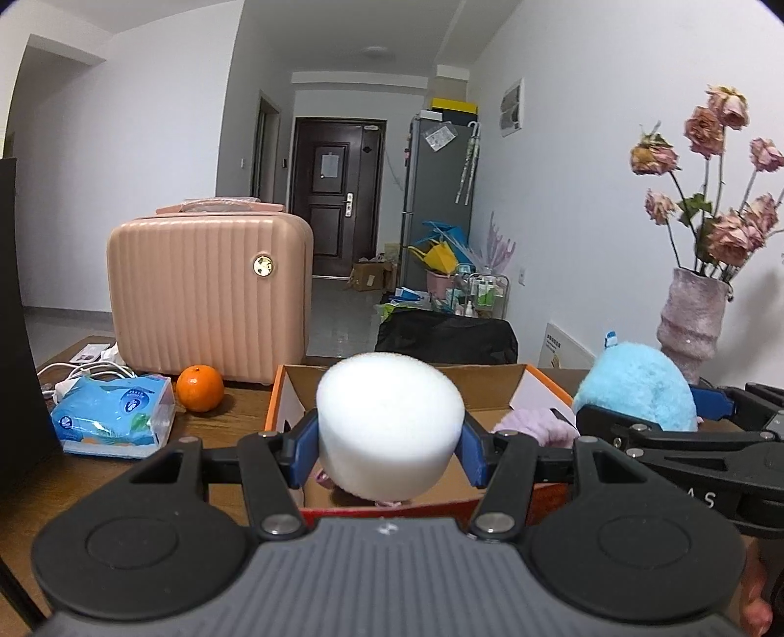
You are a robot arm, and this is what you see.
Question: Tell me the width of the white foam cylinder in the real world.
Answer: 5.0 centimeters

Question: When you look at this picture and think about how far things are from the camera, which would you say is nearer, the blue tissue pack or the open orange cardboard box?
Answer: the blue tissue pack

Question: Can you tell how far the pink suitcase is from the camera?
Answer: 43.6 centimeters

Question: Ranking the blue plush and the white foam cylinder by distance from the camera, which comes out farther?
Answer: the blue plush

